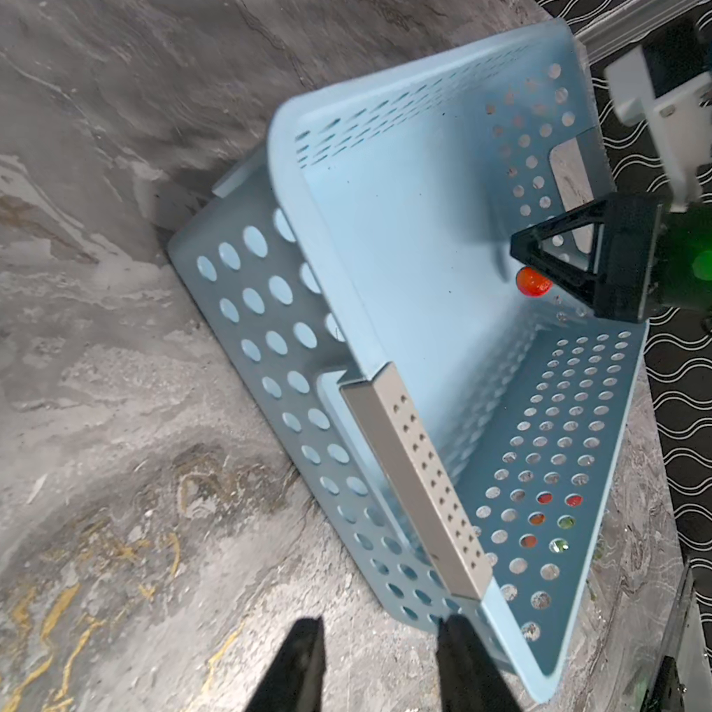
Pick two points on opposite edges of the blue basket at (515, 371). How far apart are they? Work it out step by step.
Physical size ≈ 20.5 cm
Opposite edges: (352, 80), (542, 700)
Size in the image = √((542 − 352)² + (700 − 80)²) = 648 px
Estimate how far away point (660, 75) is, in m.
0.266
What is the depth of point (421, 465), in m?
0.135
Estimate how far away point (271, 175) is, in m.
0.108
